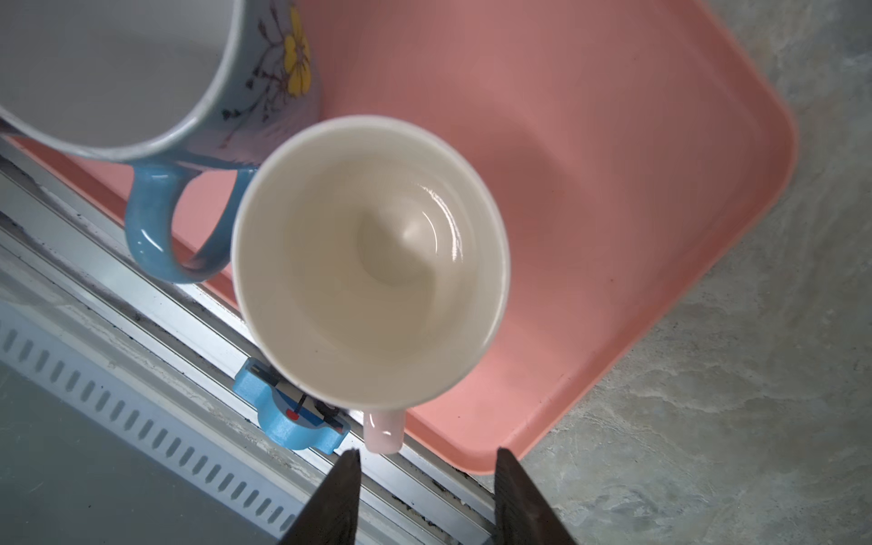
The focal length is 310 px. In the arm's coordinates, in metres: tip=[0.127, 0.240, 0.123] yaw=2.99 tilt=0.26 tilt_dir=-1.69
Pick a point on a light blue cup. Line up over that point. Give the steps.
Light blue cup: pixel (210, 108)
Where the gripper would land: (426, 333)
Gap right in the picture ≈ -0.057 m
Gap up in the picture ≈ 0.095 m
Picture right, in the arm's axes = (cos(yaw), sin(yaw)) = (cos(2.99), sin(2.99)) = (-0.989, 0.151)
Picture up, in the arm's axes = (-sin(yaw), cos(yaw)) = (-0.151, -0.989)
Move = gap right · picture right + gap up · picture up = -0.057 · (-0.989, 0.151) + 0.095 · (-0.151, -0.989) = (0.042, -0.103) m
New position = tip + move = (0.127, 0.240) + (0.042, -0.103) = (0.169, 0.137) m
Distance to move = √(0.042² + (-0.103)²) = 0.111 m
Lined up to begin with (within 0.02 m)? 0.111 ≥ 0.02, so no
